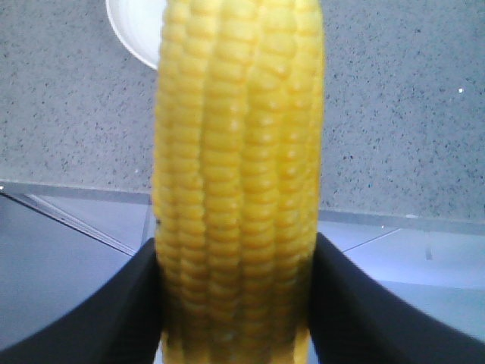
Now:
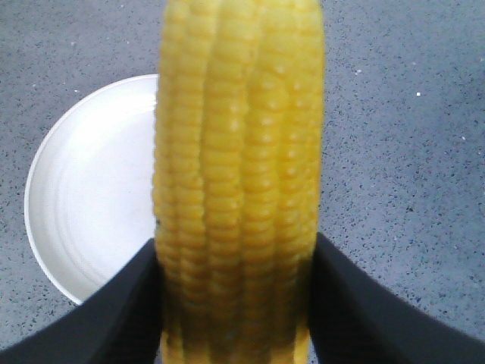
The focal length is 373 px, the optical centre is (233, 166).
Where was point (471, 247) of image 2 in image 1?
[467, 58]
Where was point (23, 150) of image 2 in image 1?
out of view
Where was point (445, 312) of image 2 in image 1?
[444, 101]
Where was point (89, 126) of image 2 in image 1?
out of view
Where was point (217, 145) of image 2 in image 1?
moved
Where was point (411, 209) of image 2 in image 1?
[419, 31]
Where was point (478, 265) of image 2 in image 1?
[473, 70]
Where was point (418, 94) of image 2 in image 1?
out of view
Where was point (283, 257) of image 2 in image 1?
moved
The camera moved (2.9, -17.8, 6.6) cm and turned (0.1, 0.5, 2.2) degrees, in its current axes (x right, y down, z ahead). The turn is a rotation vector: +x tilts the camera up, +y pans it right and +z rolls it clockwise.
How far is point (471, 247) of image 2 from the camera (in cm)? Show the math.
Match in image 1: (467, 58)
Lens distortion: small
With the camera's turn undone = (467, 58) rotated by (-0.1, -0.5, -2.2) degrees = (458, 50)
Parallax in y = 50 − 247 = -197 px
Pixels from centre = 50 − 166 = -116 px
Depth = (focal length × move down − pixels from centre × move ahead) / parallax = (373 × (-17.8) − (-116) × 6.6) / (-197) = (-6639.4 − (-765.6)) / (-197) = -5873.8 / (-197) = 29.8 cm
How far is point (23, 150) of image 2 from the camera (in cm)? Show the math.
Match in image 1: out of view, so can't triangulate
Estimated depth ≈ 33.0 cm
